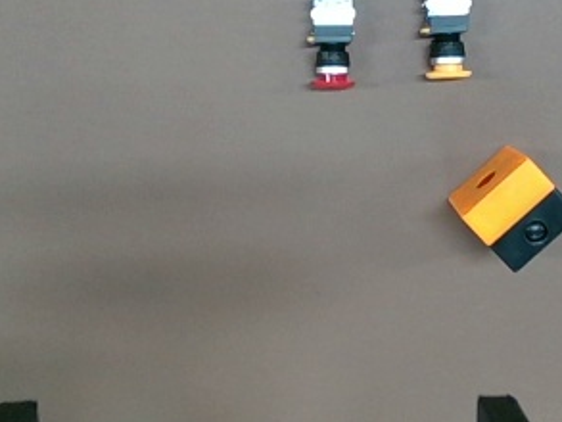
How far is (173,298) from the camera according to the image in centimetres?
70.2

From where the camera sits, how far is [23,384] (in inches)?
28.74

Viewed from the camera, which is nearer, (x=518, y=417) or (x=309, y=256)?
(x=518, y=417)

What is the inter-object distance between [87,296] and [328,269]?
226 mm

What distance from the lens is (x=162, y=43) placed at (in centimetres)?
64.5

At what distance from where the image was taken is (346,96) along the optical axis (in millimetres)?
647

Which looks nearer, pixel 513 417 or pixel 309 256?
pixel 513 417

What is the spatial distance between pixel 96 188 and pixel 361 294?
260mm

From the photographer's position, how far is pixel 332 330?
0.70 meters

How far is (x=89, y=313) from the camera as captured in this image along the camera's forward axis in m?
0.71

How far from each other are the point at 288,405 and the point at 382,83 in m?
0.32

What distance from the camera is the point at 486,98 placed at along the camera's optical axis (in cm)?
64.0

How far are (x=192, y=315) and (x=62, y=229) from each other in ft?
0.47

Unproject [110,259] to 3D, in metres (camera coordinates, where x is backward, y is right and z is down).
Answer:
(-0.696, -0.157, 0.044)

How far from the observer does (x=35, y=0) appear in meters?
0.64

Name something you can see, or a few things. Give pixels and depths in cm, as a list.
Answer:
- red-capped button (334, 43): 61.8 cm
- yellow-capped button (447, 35): 61.1 cm

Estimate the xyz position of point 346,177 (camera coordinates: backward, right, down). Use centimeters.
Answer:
(-66.5, 5.8, -3.1)

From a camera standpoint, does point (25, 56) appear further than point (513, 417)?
Yes
